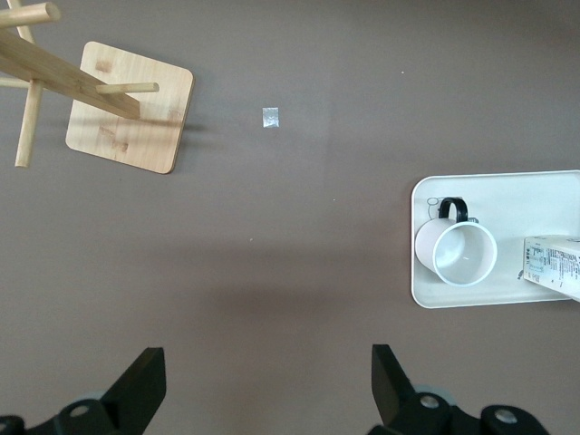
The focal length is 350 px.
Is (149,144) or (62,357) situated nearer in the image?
(149,144)

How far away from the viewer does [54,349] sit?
0.57 metres

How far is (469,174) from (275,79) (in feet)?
1.13

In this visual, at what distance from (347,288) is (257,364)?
197 mm

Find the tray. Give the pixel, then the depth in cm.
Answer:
(507, 195), 57.2 cm

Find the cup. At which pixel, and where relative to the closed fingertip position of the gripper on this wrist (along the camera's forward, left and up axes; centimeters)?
[462, 254], offset (41.3, -29.1, 0.8)

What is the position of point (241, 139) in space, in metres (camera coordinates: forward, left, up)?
(0.540, 0.079, 0.127)

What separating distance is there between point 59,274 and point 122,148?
0.744 feet

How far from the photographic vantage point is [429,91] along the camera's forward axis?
0.55m

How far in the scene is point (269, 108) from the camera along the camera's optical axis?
1.759ft

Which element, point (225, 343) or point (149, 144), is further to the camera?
point (225, 343)

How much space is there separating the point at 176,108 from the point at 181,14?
0.14m

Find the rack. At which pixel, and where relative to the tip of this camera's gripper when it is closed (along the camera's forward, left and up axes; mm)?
(130, 109), offset (328, 218, 221)

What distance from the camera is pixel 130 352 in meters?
0.57

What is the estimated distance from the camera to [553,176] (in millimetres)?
571

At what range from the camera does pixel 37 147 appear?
0.53m

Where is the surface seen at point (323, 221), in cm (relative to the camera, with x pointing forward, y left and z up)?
(56.3, -4.8, 0.0)

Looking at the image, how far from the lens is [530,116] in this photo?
55.8 centimetres

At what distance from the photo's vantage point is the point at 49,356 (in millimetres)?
568
